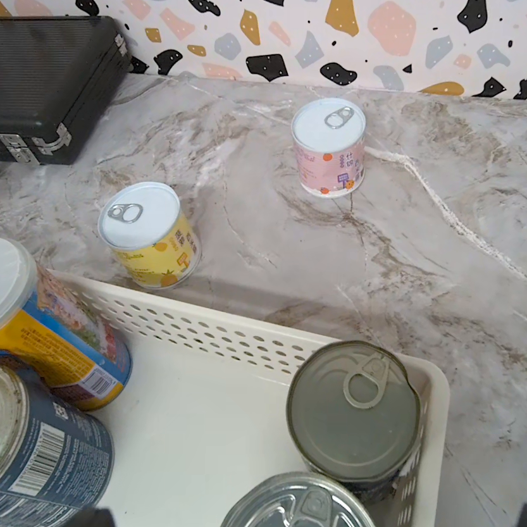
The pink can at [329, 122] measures 0.07 m across.
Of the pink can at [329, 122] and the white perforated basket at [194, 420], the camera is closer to the white perforated basket.
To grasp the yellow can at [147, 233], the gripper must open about 0.07 m.
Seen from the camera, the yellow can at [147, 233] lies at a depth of 0.38 m.
